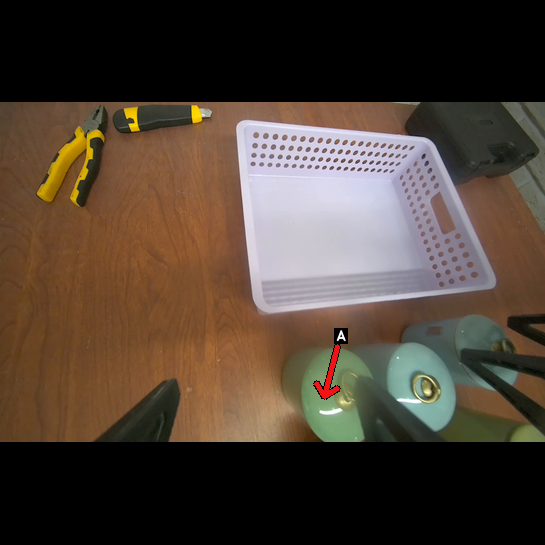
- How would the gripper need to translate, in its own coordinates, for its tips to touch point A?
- 2.0 inches right / 3.2 inches down / 1.8 inches forward
